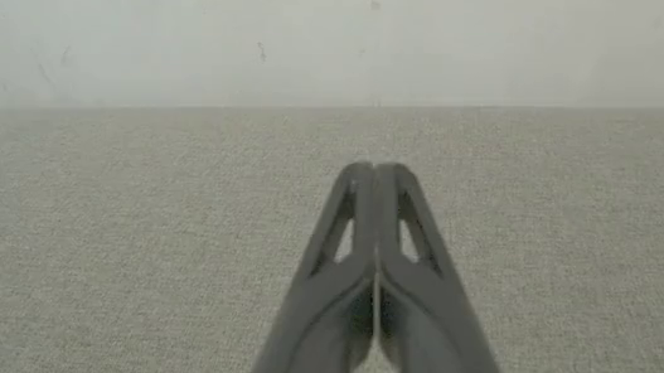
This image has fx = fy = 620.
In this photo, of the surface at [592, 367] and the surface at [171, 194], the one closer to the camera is the surface at [592, 367].
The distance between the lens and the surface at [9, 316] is 11.7 inches.
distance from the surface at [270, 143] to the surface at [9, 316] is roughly 7.7 inches
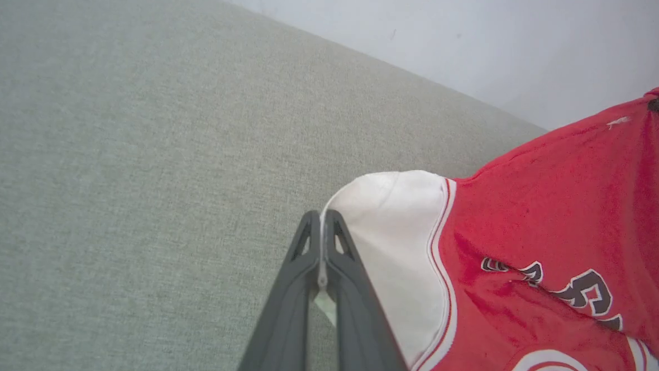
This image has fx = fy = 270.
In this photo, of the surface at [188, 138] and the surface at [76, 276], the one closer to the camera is the surface at [76, 276].
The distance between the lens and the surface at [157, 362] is 5.7 inches.
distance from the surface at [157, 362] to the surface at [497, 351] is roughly 9.4 inches
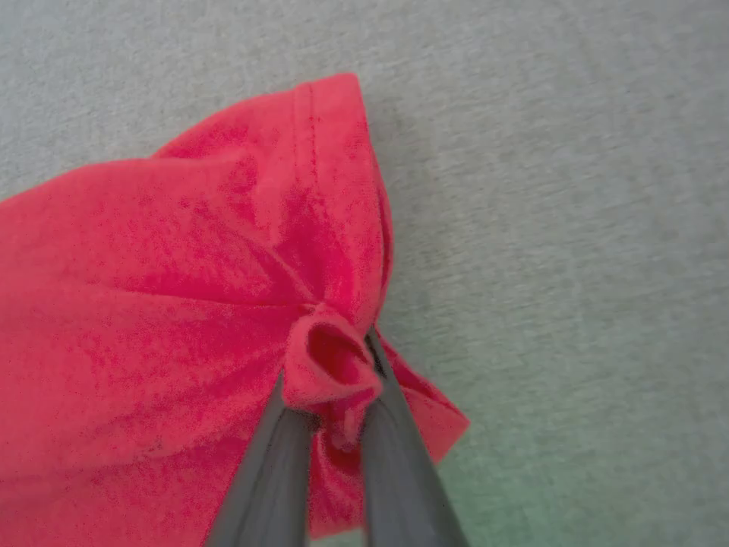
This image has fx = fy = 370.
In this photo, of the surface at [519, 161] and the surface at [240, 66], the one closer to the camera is the surface at [519, 161].
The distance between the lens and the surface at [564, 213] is 4.3 inches.
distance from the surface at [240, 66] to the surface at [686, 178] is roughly 5.8 inches
